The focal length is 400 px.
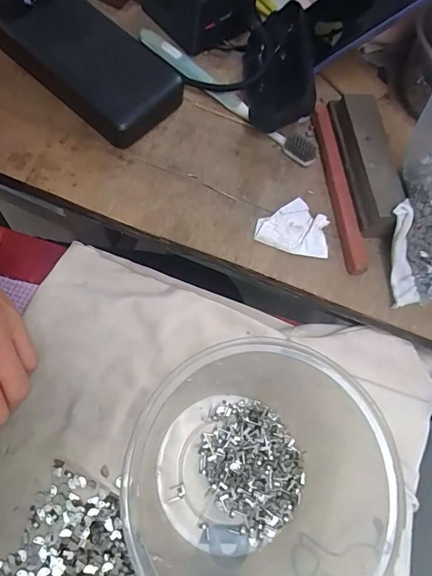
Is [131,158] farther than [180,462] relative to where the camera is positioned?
Yes

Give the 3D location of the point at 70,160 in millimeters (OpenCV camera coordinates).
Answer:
(-110, -96, 298)

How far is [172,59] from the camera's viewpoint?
334 millimetres

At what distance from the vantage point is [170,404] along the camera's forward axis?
259mm

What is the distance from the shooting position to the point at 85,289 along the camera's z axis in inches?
11.54

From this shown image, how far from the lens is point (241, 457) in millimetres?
270

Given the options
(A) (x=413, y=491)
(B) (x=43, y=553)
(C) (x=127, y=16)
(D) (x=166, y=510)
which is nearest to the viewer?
(B) (x=43, y=553)

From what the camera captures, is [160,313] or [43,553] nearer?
[43,553]

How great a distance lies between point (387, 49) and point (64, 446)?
436mm

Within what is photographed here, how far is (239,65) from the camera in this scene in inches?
14.22

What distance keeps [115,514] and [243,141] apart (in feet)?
0.929

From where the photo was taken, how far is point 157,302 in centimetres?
29.1

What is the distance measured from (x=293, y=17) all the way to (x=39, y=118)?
0.720 feet

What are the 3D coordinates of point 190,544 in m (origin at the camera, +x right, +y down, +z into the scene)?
(-0.016, 0.162, 0.250)

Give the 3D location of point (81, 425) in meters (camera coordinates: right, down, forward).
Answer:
(-0.087, 0.089, 0.255)

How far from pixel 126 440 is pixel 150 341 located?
0.220 ft

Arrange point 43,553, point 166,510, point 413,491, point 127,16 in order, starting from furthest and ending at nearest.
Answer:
point 127,16
point 413,491
point 166,510
point 43,553

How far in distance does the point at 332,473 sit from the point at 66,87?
34.1 cm

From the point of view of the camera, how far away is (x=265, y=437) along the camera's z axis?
27.6 cm

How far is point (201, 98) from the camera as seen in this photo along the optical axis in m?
0.337

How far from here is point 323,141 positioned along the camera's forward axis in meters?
0.332

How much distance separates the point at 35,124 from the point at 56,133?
18mm
